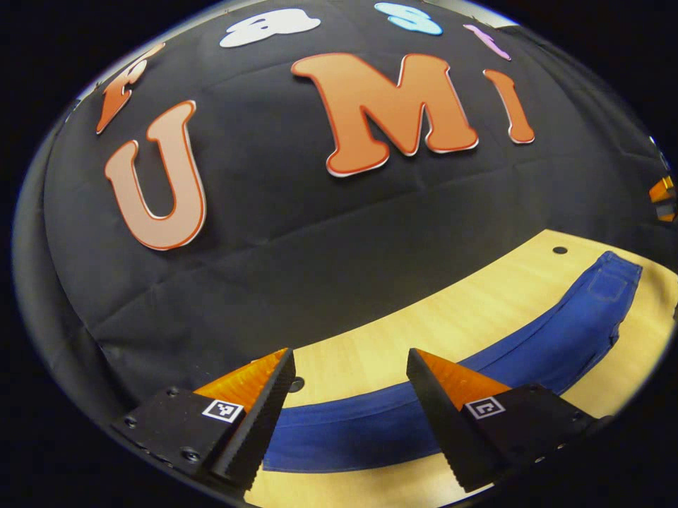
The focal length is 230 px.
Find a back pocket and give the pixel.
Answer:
(607,279)

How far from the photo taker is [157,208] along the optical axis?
1.207 feet

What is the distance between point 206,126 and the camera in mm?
315

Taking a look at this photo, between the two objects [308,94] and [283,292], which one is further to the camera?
[283,292]

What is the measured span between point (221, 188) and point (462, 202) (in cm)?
55.1

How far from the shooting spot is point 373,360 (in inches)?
18.92

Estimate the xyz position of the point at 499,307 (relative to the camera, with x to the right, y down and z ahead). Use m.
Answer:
(0.410, 0.154, 0.457)

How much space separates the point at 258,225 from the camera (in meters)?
0.437

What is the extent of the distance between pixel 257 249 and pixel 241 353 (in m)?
0.401

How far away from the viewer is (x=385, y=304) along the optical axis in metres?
0.604

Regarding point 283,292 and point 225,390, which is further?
point 283,292

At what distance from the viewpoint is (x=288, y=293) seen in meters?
0.526

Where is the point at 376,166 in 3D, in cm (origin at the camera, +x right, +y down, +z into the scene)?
(7.5, -20.2, 42.1)

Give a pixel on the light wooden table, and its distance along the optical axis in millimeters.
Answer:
(462,310), 518 millimeters

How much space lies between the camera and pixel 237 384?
0.305 ft

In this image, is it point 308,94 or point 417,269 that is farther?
point 417,269

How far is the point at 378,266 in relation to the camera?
53.9 centimetres

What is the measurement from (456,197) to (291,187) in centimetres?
38.6

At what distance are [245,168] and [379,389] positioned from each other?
0.572m
